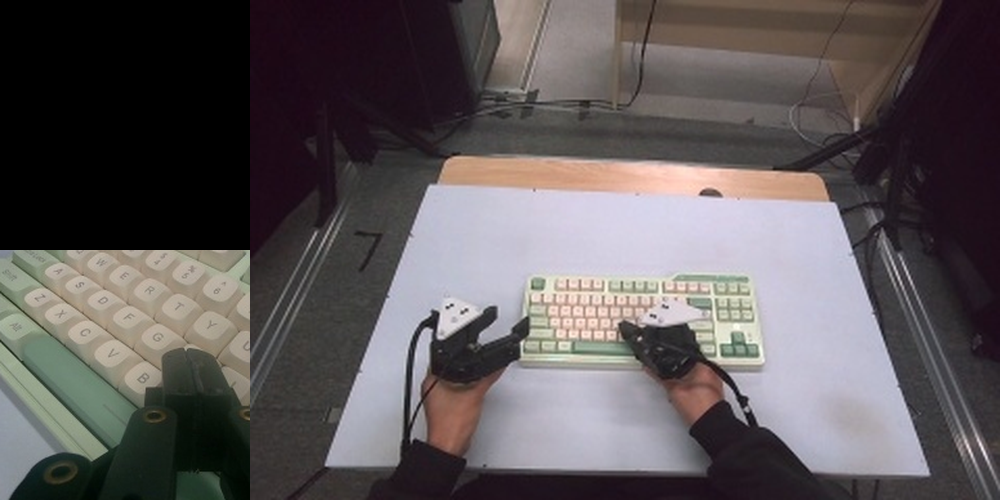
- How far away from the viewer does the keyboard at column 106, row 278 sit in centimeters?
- around 15.2 centimeters
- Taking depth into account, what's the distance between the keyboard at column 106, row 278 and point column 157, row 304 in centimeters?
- around 3.6 centimeters
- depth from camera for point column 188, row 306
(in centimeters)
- around 12.7 centimeters
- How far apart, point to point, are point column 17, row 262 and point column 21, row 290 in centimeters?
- around 3.4 centimeters
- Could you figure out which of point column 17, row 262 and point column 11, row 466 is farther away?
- point column 17, row 262
